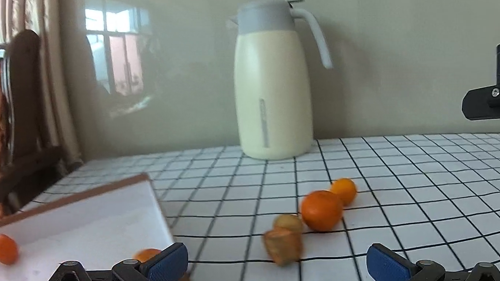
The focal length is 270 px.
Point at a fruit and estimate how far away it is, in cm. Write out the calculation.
Position in the image: (321, 208)
Edge pixels: (300, 211), (342, 211)
Span in pixels = 342 − 300 = 42 px
Actual span ≈ 4.0 cm
Distance = focal length × actual span / span in pixels = 270 × 4.0 / 42 = 25.7 cm
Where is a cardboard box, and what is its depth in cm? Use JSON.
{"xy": [98, 228], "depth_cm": 28.9}
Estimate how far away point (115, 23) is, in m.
0.493
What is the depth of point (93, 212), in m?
0.296
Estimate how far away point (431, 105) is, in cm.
54.0
